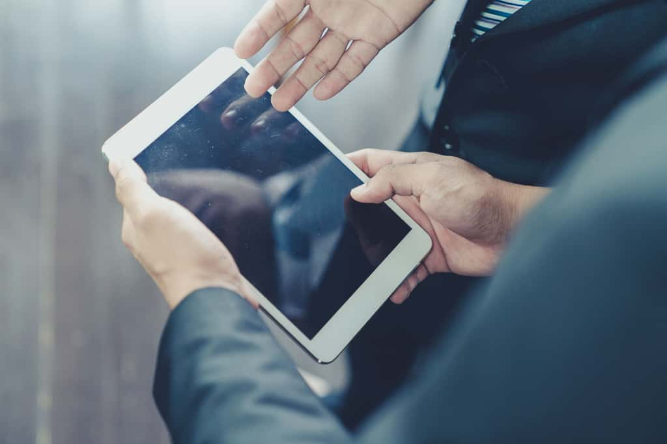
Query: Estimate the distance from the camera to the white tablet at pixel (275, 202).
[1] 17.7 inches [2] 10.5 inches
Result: 1
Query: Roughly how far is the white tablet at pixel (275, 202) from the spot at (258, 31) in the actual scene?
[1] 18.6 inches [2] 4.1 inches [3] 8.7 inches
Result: 2
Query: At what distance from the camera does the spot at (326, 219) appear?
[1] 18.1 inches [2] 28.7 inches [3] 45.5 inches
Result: 1
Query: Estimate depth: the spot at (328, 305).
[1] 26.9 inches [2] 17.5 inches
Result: 2
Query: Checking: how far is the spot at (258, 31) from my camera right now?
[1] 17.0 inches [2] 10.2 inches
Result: 1
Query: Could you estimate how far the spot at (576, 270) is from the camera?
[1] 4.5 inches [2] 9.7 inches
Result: 2
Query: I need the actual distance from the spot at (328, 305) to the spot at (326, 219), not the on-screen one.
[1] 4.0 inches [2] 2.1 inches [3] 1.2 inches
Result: 2
